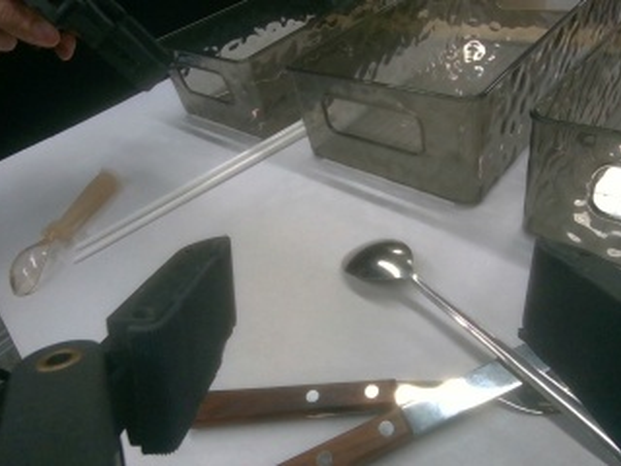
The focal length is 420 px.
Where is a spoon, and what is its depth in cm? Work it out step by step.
Position in the image: (37, 257)
Endpoints: (11, 290), (107, 173)
Size in pixels = √((107 − 11)² + (290 − 173)²) = 151 px
Real size ≈ 12.4 cm
Distance from the camera = focal length × real size ÷ size in pixels = 420 × 12.4 ÷ 151 = 34.5 cm
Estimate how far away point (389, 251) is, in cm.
24.5
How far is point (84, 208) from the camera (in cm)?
35.2
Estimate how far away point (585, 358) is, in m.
0.079
